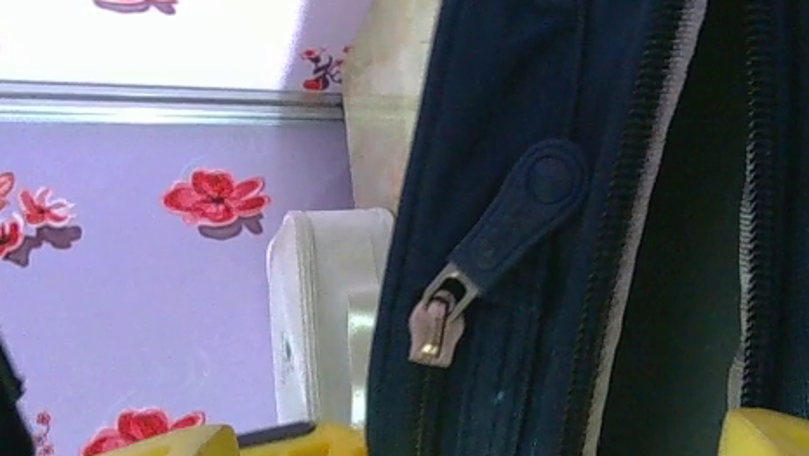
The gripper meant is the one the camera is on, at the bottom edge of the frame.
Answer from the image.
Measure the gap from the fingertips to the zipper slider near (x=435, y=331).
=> Estimated at 3.3cm.
